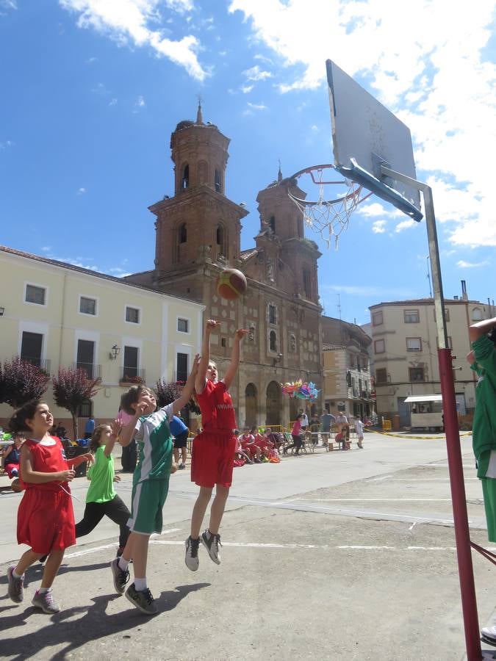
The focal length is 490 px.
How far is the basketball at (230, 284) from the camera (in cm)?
492.6
